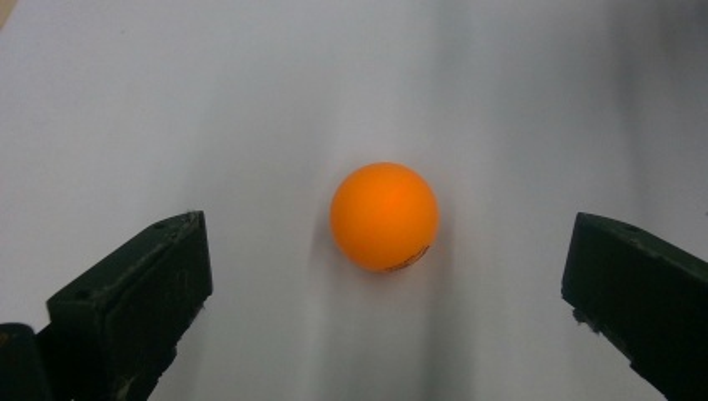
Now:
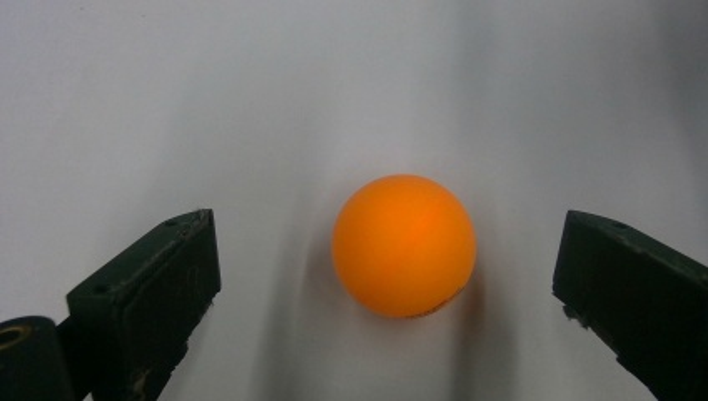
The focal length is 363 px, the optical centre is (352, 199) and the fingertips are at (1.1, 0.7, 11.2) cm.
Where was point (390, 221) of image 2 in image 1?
[369, 199]
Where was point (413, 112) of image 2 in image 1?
[398, 110]
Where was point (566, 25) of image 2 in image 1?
[532, 28]
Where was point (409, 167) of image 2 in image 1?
[393, 156]
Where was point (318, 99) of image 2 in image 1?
[319, 102]
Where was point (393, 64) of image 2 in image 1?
[382, 68]
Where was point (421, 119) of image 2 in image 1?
[405, 116]
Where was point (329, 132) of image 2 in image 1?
[329, 130]
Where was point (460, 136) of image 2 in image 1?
[436, 129]
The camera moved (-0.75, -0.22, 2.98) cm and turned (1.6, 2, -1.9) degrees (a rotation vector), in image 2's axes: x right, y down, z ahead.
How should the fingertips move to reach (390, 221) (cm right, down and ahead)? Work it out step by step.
Match in image 1: (369, 199)
Lens distortion: small
Without the rotation = (369, 199) rotated by (-1.6, -2, 1.9) degrees = (356, 209)
Shift in x = 356 − 390 = -34 px
Pixels from centre = 356 − 352 = 4 px
Depth = (focal length × move right − pixels from centre × move ahead) ÷ shift = (363 × (-0.75) − 4 × 2.98) ÷ (-34) = (-272.25 − 11.92) ÷ (-34) = -284.17 ÷ (-34) = 8.4 cm
Right of the camera = (x − centre x) × depth ÷ focal length = (390 − 352) × 8.4 ÷ 363 = 0.9 cm
Down from the camera = (y − centre y) × depth ÷ focal length = (221 − 199) × 8.4 ÷ 363 = 0.5 cm
Offset = (right, down, depth) − fingertips = (0.9, 0.5, 8.4) − (1.1, 0.7, 11.2) = (-0.2, -0.2, -2.8) cm
Between the fingers? maybe
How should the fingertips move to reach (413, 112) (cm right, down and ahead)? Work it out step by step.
Match in image 1: (398, 110)
Lens distortion: small
Without the rotation = (398, 110) rotated by (-1.6, -2, 1.9) degrees = (388, 122)
Shift in x = 388 − 413 = -25 px
Pixels from centre = 388 − 352 = 36 px
Depth = (focal length × move right − pixels from centre × move ahead) ÷ shift = (363 × (-0.75) − 36 × 2.98) ÷ (-25) = (-272.25 − 107.28) ÷ (-25) = -379.53 ÷ (-25) = 15.2 cm
Right of the camera = (x − centre x) × depth ÷ focal length = (413 − 352) × 15.2 ÷ 363 = 2.6 cm
Down from the camera = (y − centre y) × depth ÷ focal length = (112 − 199) × 15.2 ÷ 363 = -3.6 cm
Offset = (right, down, depth) − fingertips = (2.6, -3.6, 15.2) − (1.1, 0.7, 11.2) = (1.5, -4.3, 4.0) cm
Between the fingers? no
